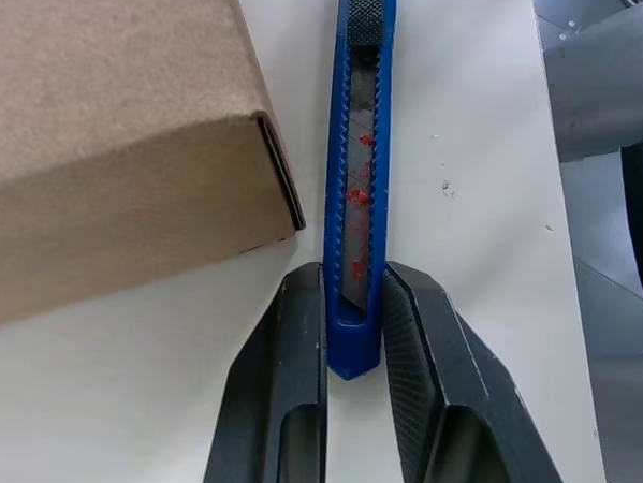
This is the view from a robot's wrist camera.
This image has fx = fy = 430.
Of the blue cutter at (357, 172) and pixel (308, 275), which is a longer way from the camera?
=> The blue cutter at (357, 172)
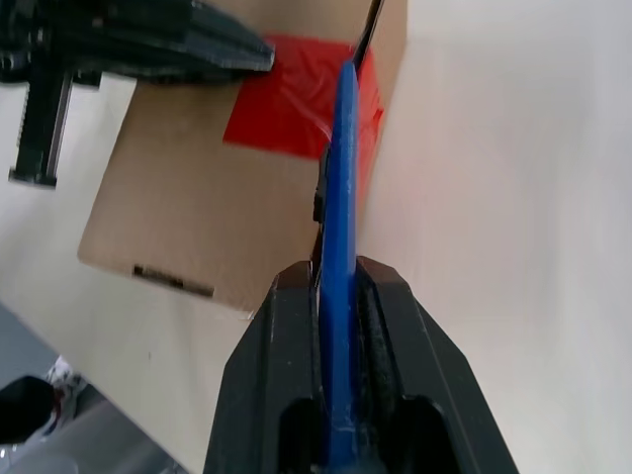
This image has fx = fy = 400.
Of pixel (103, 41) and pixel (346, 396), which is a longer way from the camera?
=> Pixel (103, 41)
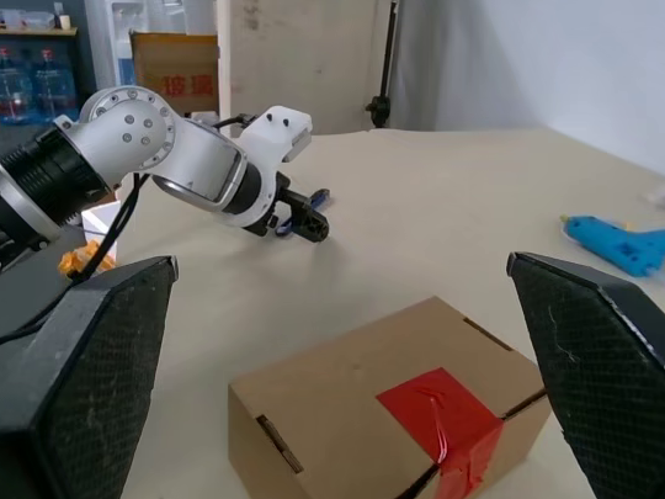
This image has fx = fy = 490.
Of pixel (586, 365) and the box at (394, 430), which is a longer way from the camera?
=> The box at (394, 430)
